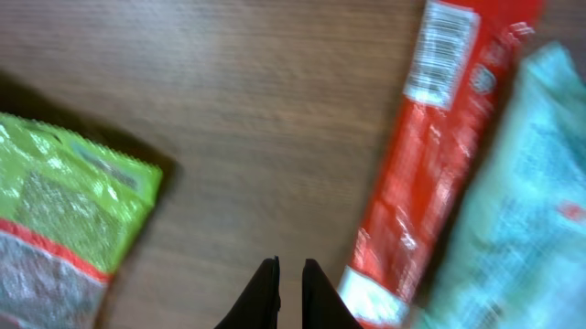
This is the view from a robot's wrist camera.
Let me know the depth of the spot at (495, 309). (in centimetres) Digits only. 11.7
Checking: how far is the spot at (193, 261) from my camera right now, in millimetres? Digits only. 175
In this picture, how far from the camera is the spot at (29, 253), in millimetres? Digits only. 174
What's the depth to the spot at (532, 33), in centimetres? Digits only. 10.2
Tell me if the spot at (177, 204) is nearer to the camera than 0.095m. nope
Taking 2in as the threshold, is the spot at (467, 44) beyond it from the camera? yep
